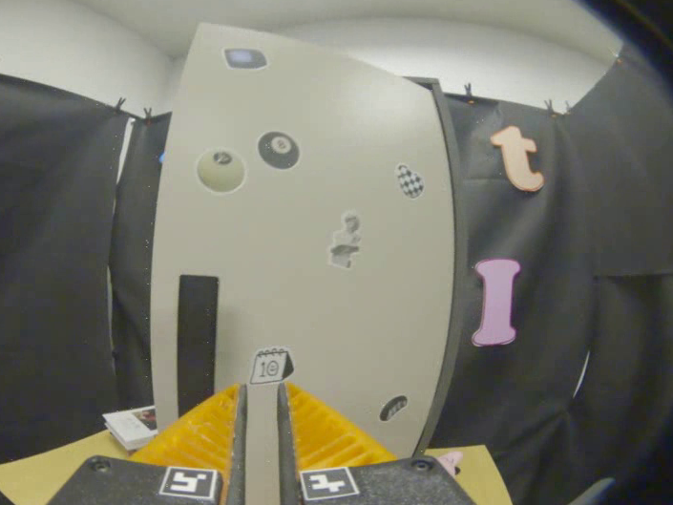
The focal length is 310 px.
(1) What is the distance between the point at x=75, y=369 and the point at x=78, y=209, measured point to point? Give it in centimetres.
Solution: A string stretched from the point at x=75, y=369 to the point at x=78, y=209 would measure 69.6 cm.
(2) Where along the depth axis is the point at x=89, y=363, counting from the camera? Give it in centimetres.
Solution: In this image, the depth of the point at x=89, y=363 is roughly 80.7 cm.
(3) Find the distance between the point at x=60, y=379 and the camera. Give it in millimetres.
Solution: From where the picture was taken, the point at x=60, y=379 is about 687 mm away.
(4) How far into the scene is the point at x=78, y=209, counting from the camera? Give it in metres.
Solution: The z-distance from the camera to the point at x=78, y=209 is 0.844 m.
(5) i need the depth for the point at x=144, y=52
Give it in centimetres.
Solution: From where the picture was taken, the point at x=144, y=52 is about 147.7 cm away.
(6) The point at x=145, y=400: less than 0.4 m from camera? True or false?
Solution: False
